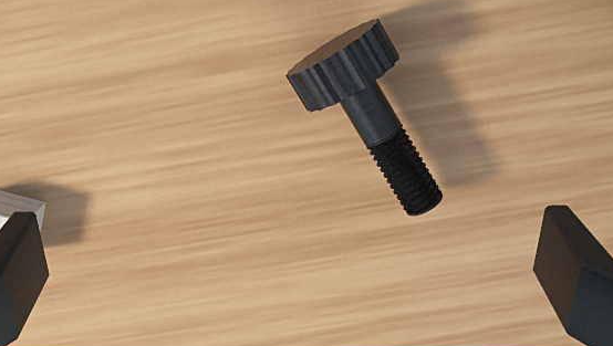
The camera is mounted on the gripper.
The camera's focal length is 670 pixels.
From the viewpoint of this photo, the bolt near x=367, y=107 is 12 inches away.
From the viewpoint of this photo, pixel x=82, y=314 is 14 inches away.
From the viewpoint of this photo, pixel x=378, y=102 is 12 inches away.
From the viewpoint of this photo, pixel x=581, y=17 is 13 inches away.
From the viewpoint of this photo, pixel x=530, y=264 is 14 inches away.
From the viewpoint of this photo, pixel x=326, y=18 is 13 inches away.
